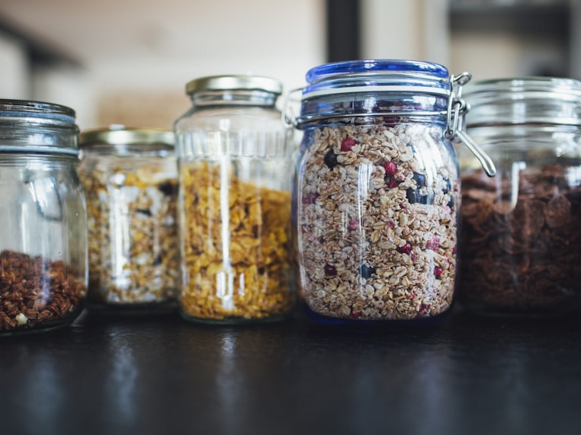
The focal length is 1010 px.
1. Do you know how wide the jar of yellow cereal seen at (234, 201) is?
Approx. 2.9 inches.
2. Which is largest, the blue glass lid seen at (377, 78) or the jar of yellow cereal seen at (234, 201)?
The jar of yellow cereal.
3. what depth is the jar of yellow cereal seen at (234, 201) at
Approx. 26.7 inches.
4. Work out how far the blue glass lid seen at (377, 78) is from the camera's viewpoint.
Approx. 25.2 inches.
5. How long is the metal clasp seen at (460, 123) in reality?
Approx. 2.7 inches.
